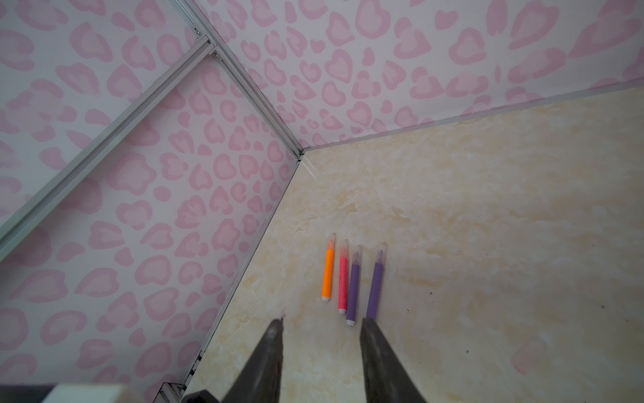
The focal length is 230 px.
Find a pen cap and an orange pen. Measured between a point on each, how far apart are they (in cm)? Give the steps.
Pen cap: pixel (359, 248), depth ~ 45.4 cm
Orange pen: pixel (332, 238), depth ~ 50.8 cm
Gap in the image plane ~ 5.2 cm
Depth gap = 50.8 - 45.4 = 5.4 cm
Total distance = sqrt(gap in the image plane**2 + depth gap**2) = sqrt(5.2**2 + 5.4**2) = 7.5 cm
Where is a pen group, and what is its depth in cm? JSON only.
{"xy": [347, 298], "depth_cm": 41.0}
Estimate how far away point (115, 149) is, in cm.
48.0
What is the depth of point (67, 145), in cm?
42.7
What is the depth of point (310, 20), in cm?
49.6
